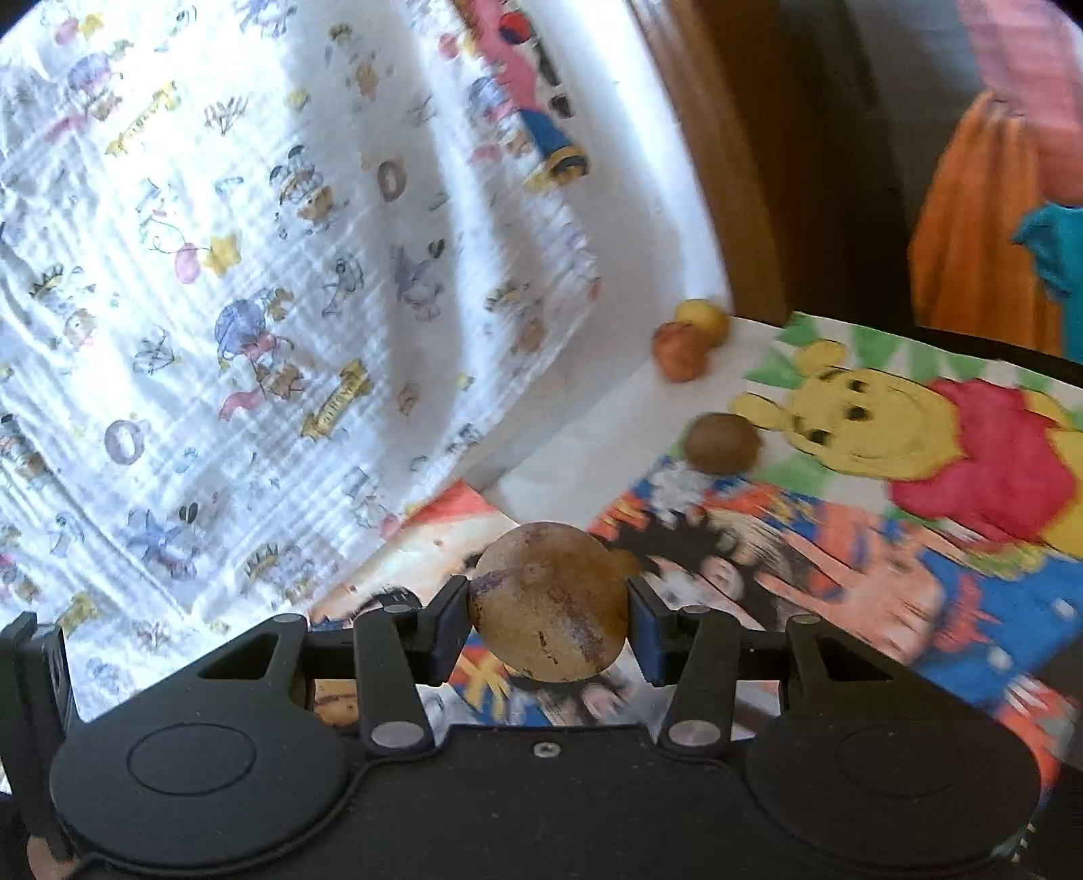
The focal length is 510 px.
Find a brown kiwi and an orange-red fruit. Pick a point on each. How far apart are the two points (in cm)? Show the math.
Brown kiwi: at (721, 444), depth ≈ 36.4 cm
Orange-red fruit: at (681, 353), depth ≈ 49.7 cm
Offset in the image plane ≈ 9.9 cm
Depth offset = 49.7 - 36.4 = 13.3 cm
Straight-line distance = sqrt(offset in the image plane^2 + depth offset^2) = sqrt(9.9^2 + 13.3^2) = 16.6 cm
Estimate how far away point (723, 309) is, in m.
0.570
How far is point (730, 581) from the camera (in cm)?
31.0
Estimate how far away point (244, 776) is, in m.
0.041
